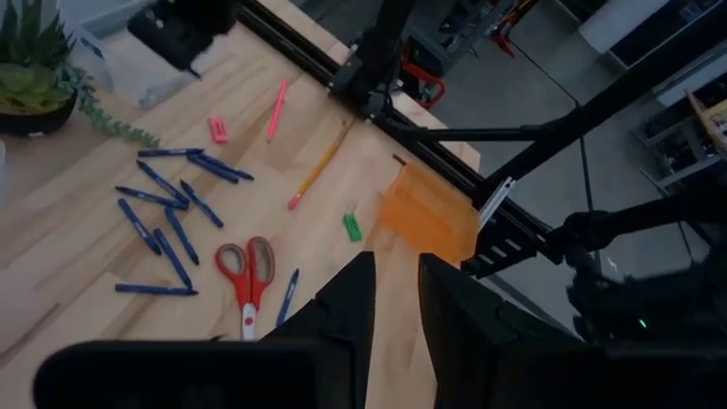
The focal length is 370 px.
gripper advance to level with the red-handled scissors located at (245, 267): 0.35 m
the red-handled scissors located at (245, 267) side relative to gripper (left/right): left
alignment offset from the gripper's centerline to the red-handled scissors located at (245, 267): left by 0.17 m / down by 0.19 m
